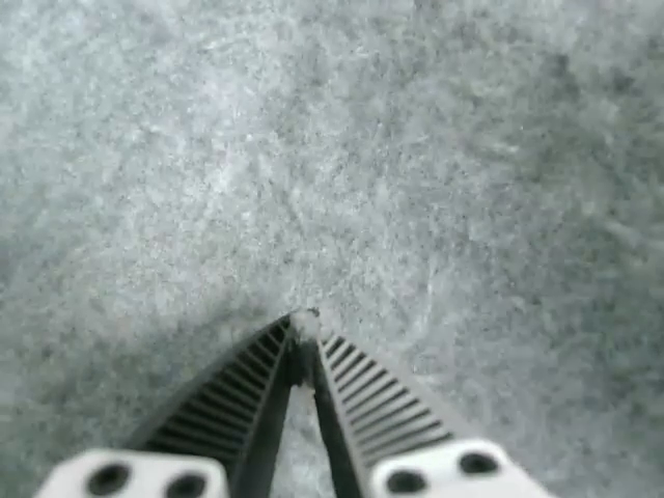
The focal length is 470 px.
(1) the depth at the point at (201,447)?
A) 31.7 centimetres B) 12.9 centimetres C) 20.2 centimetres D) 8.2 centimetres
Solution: D
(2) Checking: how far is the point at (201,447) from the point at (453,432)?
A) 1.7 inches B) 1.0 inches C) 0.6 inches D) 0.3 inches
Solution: A
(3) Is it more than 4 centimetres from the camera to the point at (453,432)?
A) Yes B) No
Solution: A
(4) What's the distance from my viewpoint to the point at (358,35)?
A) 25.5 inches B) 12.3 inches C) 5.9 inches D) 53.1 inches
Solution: C
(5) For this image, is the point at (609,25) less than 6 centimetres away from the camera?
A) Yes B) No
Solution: B
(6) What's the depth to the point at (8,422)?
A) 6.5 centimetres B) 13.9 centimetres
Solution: B
